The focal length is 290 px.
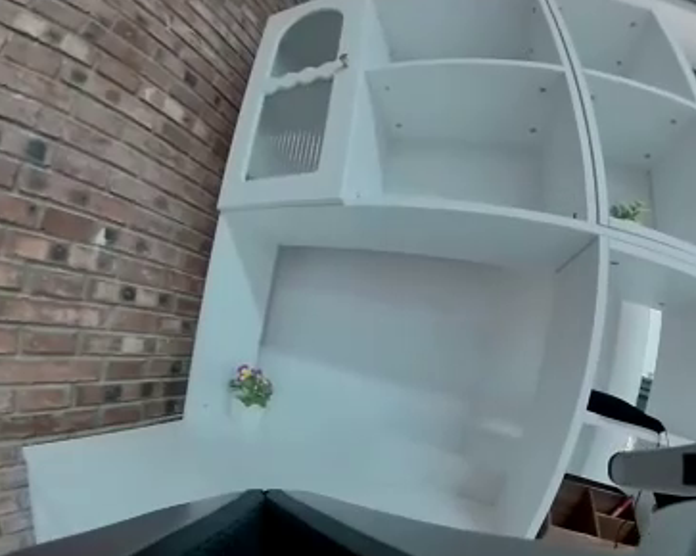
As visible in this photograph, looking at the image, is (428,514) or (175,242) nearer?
(428,514)

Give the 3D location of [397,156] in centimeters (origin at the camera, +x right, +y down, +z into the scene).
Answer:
(13.8, -32.0, 79.6)

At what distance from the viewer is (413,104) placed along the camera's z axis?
2.191 ft

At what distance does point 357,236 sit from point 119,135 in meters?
0.556

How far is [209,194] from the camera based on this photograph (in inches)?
29.27

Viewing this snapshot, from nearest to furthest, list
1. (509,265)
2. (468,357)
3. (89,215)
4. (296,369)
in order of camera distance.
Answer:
(89,215) < (509,265) < (468,357) < (296,369)

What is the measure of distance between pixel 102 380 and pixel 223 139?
28.41 inches

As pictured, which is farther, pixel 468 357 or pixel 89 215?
pixel 468 357

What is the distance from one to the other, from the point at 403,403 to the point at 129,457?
0.639 m

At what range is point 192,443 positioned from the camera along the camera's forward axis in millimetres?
441

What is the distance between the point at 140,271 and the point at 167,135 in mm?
337

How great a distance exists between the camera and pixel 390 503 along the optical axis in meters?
0.429

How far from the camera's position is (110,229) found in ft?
1.547

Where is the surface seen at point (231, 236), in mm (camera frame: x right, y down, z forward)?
(-262, -104, 643)

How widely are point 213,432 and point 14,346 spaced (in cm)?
44.7

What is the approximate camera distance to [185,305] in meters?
0.676

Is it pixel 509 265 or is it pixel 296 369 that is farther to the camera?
pixel 296 369

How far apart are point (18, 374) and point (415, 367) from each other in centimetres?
87.4

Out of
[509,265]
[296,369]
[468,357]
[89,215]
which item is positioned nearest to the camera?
[89,215]

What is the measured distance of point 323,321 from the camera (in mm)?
835

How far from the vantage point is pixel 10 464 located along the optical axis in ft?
0.722

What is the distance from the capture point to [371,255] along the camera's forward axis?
32.95 inches

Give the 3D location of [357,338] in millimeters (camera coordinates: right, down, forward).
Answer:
(29, 161, 793)
